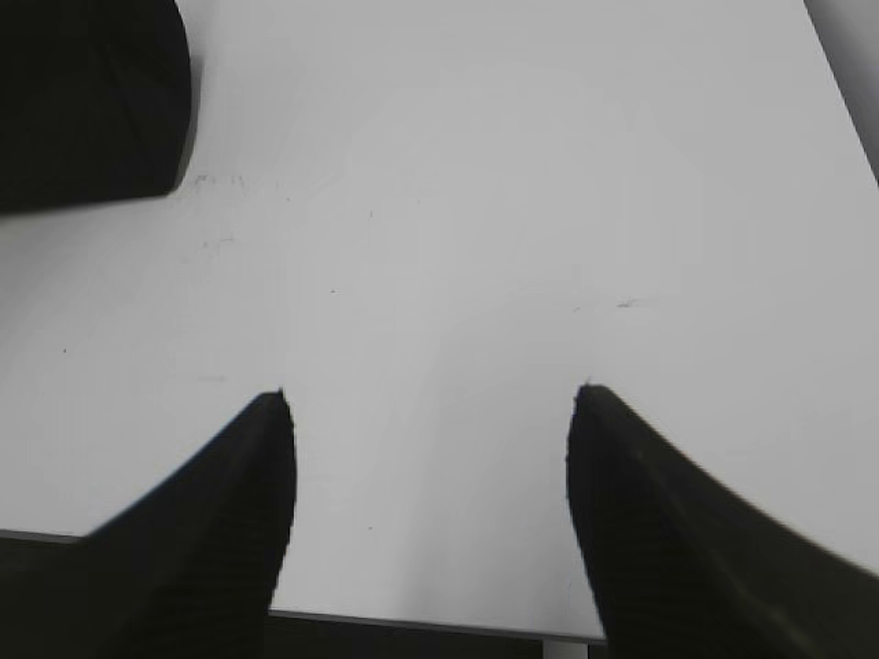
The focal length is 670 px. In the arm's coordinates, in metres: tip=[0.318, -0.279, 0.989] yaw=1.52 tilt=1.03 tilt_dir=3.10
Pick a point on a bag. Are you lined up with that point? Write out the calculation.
Bag: at (83, 96)
Going straight down, the gripper lands at: (439, 635)
Gap right in the image ≈ -0.197 m
Gap up in the image ≈ 0.272 m
Image right, in the arm's axes = (cos(yaw), sin(yaw)) = (cos(1.52), sin(1.52)) = (0.051, 0.999)
Image up, in the arm's axes = (-sin(yaw), cos(yaw)) = (-0.999, 0.051)
Move = gap right * image right + gap up * image up = -0.197 * (0.051, 0.999) + 0.272 * (-0.999, 0.051) = (-0.282, -0.183) m
Target = tip + move = (0.318, -0.279) + (-0.282, -0.183) = (0.036, -0.462) m
Length of the move = sqrt((-0.282)^2 + (-0.183)^2) = 0.336 m
Lined up (within 0.02 m)? 0.336 >= 0.02, so no
